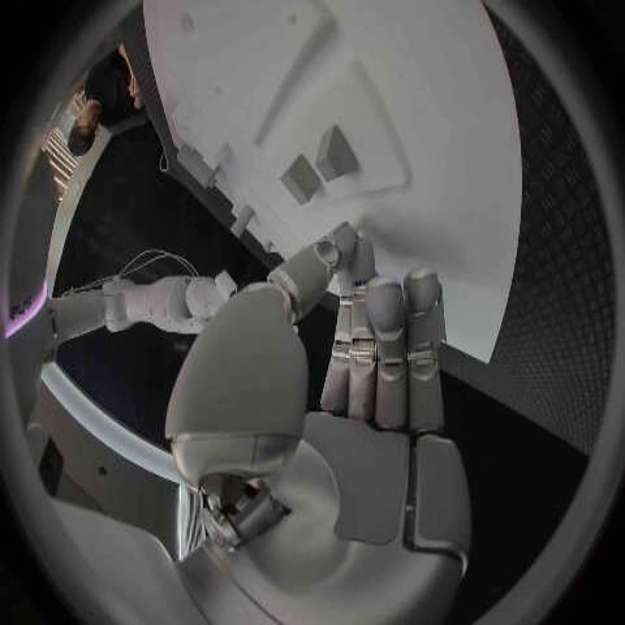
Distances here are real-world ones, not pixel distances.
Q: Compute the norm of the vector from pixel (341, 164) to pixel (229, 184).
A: Somewhere around 23.6 centimeters.
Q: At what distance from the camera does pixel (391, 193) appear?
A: I'd estimate 8.7 centimeters.
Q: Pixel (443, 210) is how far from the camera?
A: It's about 7.1 centimeters away.
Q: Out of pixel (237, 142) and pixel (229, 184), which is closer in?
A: The closer one is pixel (237, 142).
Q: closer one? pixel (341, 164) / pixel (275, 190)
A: Pixel (341, 164).
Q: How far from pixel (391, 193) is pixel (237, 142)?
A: Roughly 14.7 centimeters.
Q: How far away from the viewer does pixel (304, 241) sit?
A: I'd estimate 22.4 centimeters.
